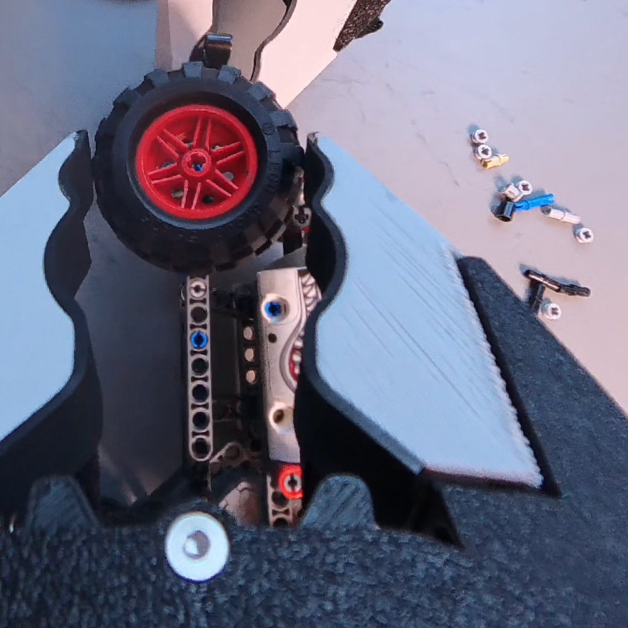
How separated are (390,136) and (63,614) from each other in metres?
0.27

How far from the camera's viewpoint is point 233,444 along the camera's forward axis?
17.0 centimetres

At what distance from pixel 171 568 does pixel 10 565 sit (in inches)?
0.58

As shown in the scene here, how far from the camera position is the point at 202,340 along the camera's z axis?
16.3cm

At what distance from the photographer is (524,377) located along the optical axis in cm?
8.3

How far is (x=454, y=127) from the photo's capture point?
0.962ft

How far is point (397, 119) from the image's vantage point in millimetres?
283

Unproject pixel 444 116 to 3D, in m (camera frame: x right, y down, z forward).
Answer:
(0.068, -0.106, 0.292)

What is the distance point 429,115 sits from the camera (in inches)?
11.39

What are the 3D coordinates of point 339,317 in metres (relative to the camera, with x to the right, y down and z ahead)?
(0.003, -0.001, 0.086)

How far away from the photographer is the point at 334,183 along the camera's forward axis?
0.375ft

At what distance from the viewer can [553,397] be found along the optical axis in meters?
0.08

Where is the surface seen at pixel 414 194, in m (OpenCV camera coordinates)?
(0.049, -0.062, 0.284)

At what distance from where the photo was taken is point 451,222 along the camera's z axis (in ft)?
0.95
